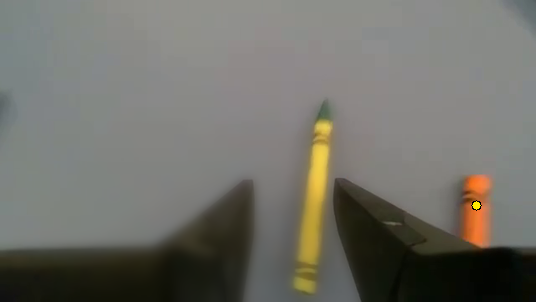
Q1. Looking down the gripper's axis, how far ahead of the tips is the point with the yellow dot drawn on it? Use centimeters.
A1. 1.5

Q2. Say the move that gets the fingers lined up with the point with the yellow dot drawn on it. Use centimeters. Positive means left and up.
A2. (-8.8, -1.4)

